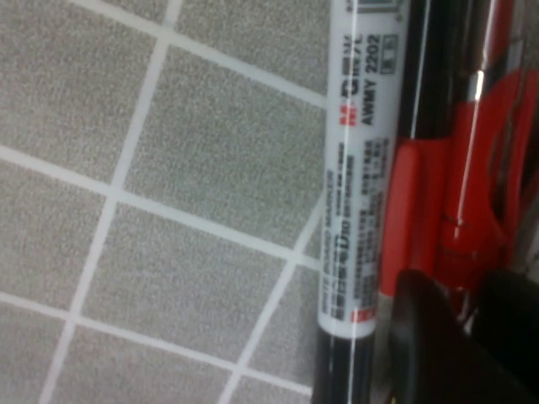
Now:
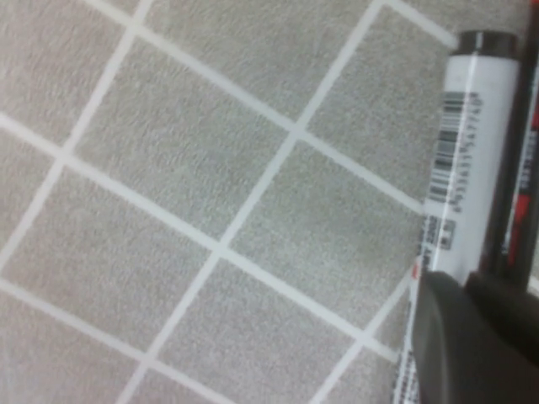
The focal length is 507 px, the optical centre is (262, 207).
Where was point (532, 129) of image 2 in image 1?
out of view
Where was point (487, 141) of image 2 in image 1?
out of view
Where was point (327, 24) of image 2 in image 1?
out of view
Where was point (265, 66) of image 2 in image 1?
out of view
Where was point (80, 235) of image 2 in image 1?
out of view
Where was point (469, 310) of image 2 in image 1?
on the gripper
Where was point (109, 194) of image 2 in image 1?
out of view
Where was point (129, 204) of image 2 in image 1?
out of view
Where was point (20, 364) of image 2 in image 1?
out of view
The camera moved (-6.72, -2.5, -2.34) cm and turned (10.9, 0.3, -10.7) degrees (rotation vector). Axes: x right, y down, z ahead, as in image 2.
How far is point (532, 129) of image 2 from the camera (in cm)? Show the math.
In image 1: out of view, so can't triangulate
Depth by eye: about 12.2 cm
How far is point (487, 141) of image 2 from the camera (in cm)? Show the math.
In image 1: out of view, so can't triangulate
Depth by eye: about 12.3 cm
